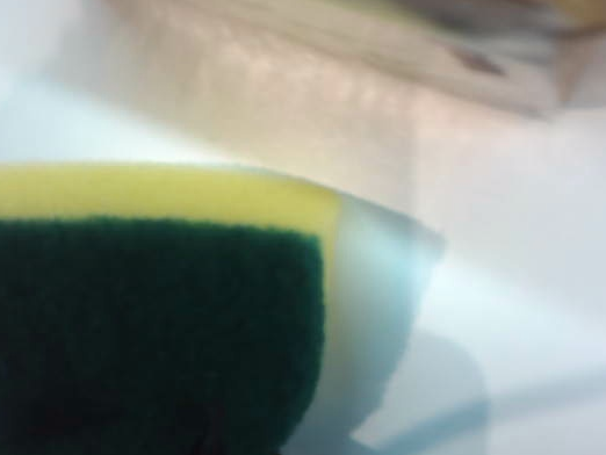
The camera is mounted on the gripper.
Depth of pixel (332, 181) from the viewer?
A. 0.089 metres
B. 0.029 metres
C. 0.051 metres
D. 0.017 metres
A.
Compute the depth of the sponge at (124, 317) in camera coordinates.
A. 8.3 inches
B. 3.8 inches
B.
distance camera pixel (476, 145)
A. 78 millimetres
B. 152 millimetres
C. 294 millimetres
A.
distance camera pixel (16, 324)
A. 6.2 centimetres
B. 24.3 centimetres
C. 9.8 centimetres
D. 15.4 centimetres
C.
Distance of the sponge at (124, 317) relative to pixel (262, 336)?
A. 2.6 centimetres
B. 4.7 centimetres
A.
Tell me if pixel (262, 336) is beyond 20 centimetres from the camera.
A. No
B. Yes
A.
